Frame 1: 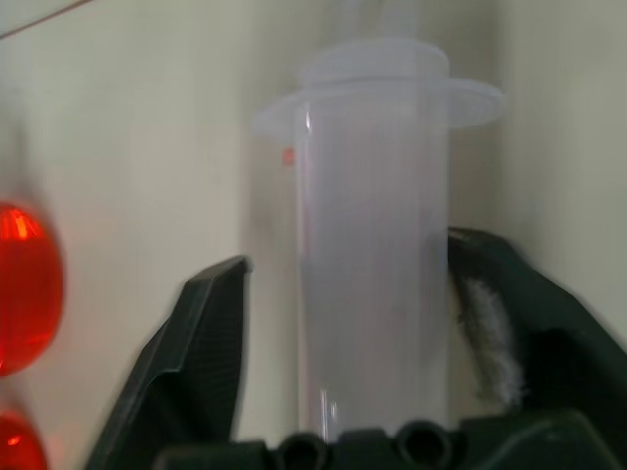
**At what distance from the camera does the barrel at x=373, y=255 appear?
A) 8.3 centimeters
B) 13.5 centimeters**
A

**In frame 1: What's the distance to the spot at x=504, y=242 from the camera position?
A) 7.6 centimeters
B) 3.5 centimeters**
A

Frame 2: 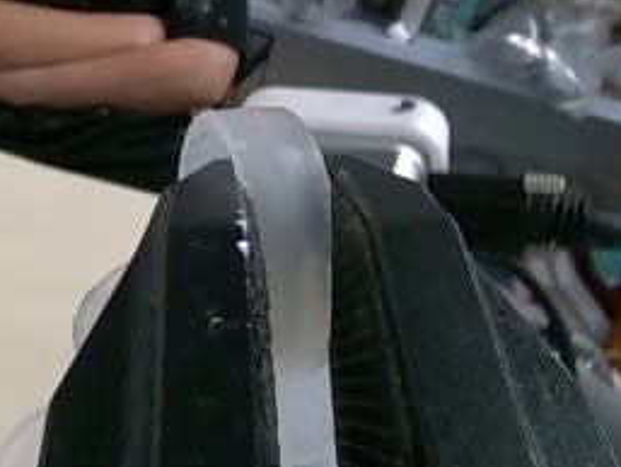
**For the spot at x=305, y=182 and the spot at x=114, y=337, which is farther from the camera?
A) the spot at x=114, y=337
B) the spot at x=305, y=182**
B

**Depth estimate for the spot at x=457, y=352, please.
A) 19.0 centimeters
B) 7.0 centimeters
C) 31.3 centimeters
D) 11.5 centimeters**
B

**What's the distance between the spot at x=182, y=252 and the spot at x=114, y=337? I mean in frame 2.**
0.9 centimeters

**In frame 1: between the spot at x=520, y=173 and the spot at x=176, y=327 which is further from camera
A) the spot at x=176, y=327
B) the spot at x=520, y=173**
B

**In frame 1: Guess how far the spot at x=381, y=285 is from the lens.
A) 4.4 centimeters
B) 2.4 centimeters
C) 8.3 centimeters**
C

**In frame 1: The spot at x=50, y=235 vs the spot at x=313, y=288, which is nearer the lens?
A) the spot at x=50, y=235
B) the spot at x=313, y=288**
B

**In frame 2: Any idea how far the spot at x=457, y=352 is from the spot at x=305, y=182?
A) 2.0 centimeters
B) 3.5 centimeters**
B

